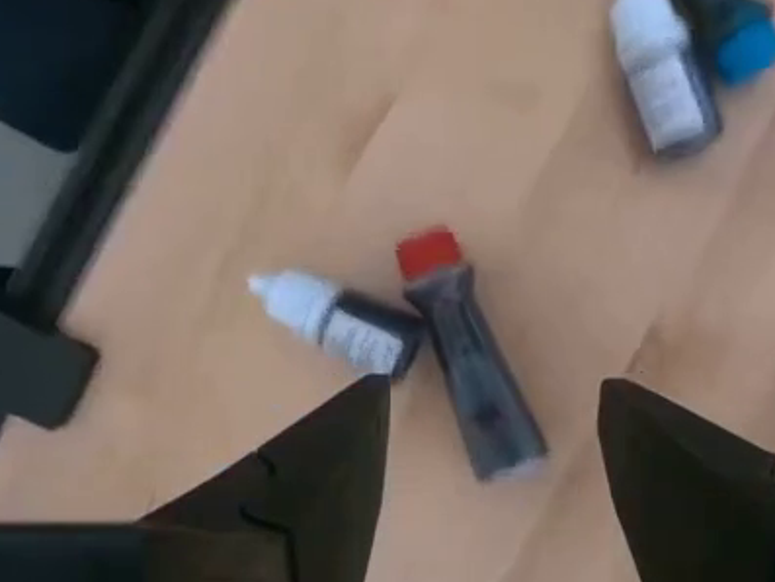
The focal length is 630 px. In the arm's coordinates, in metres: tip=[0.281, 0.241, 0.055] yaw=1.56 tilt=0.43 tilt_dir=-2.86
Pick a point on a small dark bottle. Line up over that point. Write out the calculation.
Small dark bottle: at (502, 436)
Where the gripper would land: (517, 374)
Error right in the image ≈ -0.004 m
Error up in the image ≈ -0.015 m
Image right, in the arm's axes = (cos(yaw), sin(yaw)) = (cos(1.56), sin(1.56)) = (0.011, 1.000)
Image up, in the arm's axes = (-sin(yaw), cos(yaw)) = (-1.000, 0.011)
Move = error right × image right + error up × image up = -0.004 × (0.011, 1.000) + (-0.015) × (-1.000, 0.011) = (0.015, -0.004) m
New position = tip + move = (0.281, 0.241) + (0.015, -0.004) = (0.296, 0.237) m
Distance to move = √(0.015² + (-0.004)²) = 0.016 m
Lined up before moving (within 0.02 m)? 0.016 < 0.02, so yes
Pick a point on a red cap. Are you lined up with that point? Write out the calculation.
Red cap: at (428, 250)
Where the gripper would land: (517, 374)
Error right in the image ≈ -0.022 m
Error up in the image ≈ 0.031 m
Image right, in the arm's axes = (cos(yaw), sin(yaw)) = (cos(1.56), sin(1.56)) = (0.011, 1.000)
Image up, in the arm's axes = (-sin(yaw), cos(yaw)) = (-1.000, 0.011)
Move = error right × image right + error up × image up = -0.022 × (0.011, 1.000) + 0.031 × (-1.000, 0.011) = (-0.031, -0.022) m
New position = tip + move = (0.281, 0.241) + (-0.031, -0.022) = (0.250, 0.219) m
Distance to move = √((-0.031)² + (-0.022)²) = 0.038 m
Lined up (within 0.02 m)? 0.038 ≥ 0.02, so no
